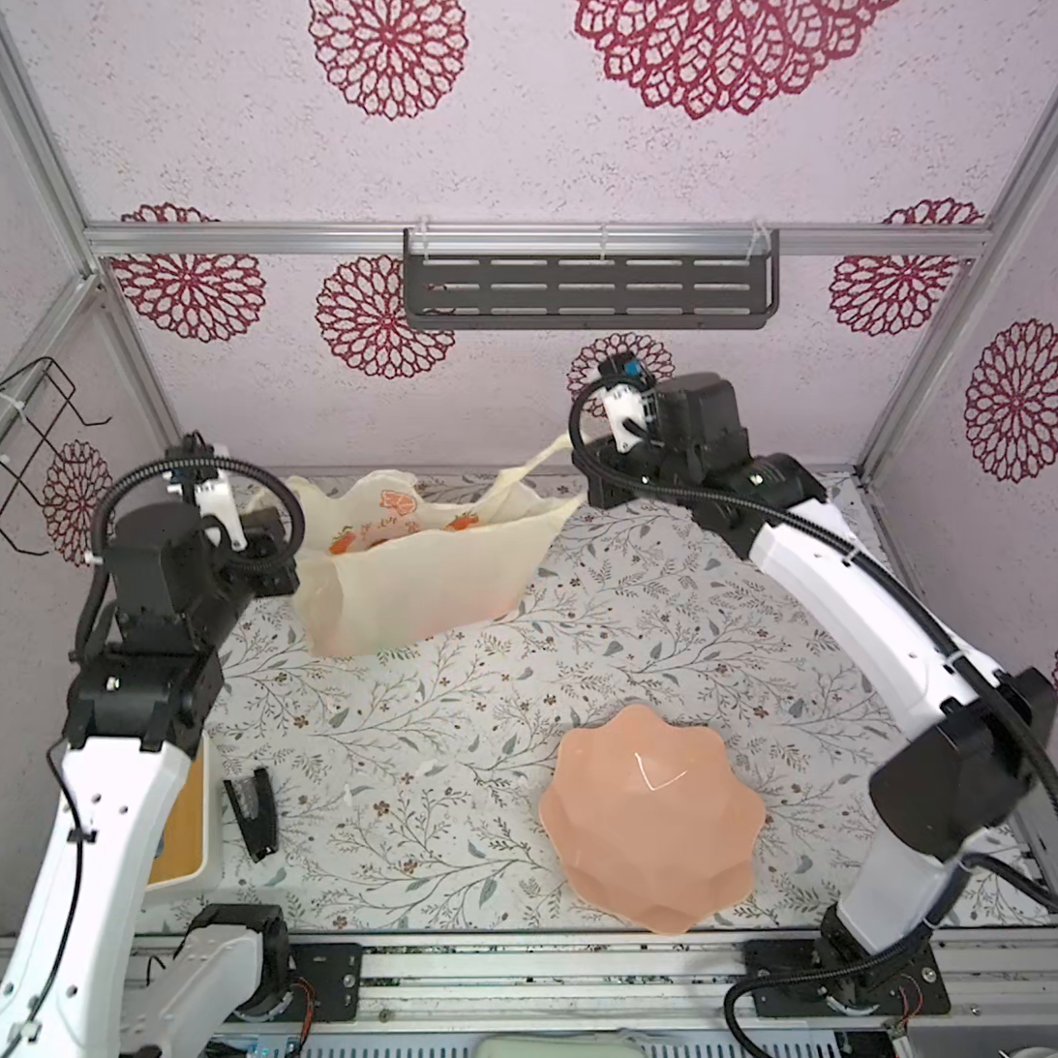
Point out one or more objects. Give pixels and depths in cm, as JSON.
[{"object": "pink scalloped bowl", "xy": [635, 793], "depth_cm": 89.1}]
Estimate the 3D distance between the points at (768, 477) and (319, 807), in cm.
64.8
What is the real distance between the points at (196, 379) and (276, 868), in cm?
72.4
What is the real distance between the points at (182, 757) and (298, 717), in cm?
48.6
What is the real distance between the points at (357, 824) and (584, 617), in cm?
41.9
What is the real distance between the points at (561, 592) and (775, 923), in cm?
49.5
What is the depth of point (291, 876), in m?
0.830
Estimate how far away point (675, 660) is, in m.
1.013
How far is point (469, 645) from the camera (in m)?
1.025
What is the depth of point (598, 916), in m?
0.803
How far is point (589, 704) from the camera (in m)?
0.965
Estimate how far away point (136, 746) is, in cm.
45.2
